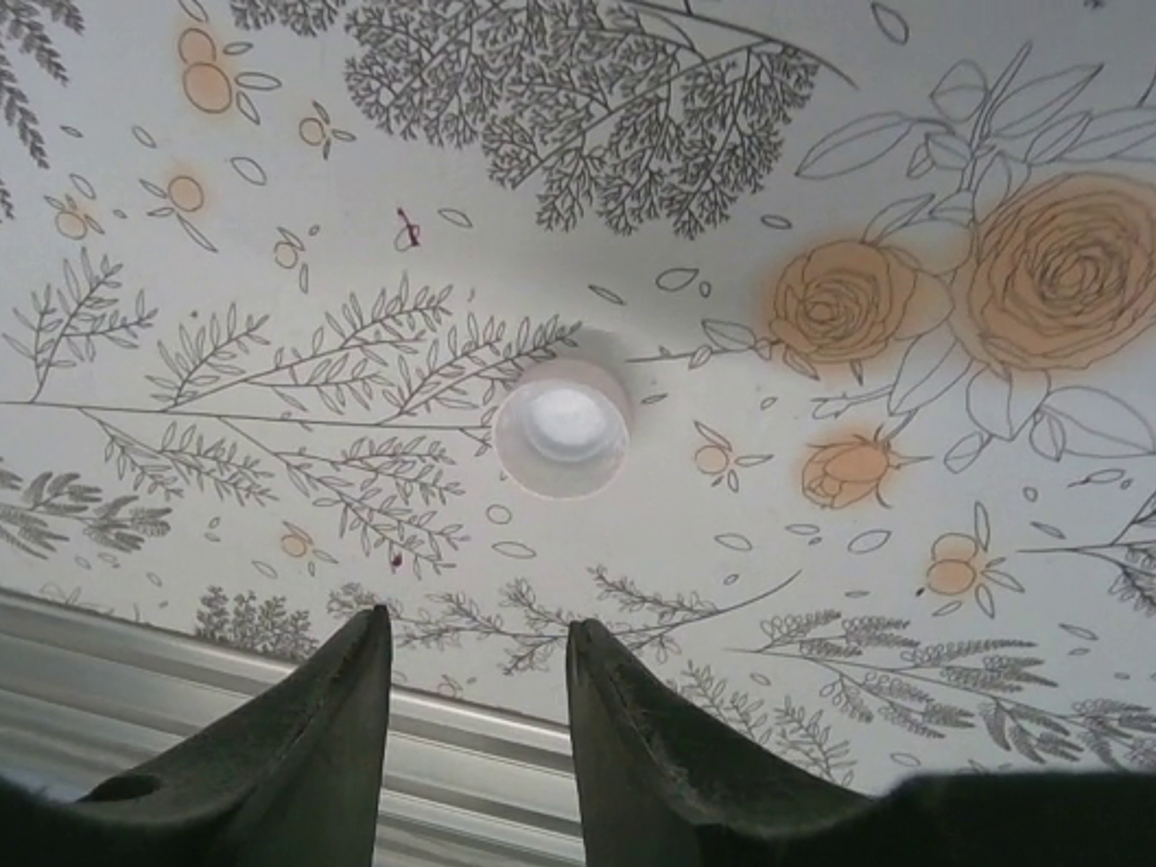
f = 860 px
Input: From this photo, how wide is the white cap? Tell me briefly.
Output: The estimated width of the white cap is 31 millimeters.
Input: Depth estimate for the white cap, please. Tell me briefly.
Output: From where the picture was taken, the white cap is about 192 millimeters away.
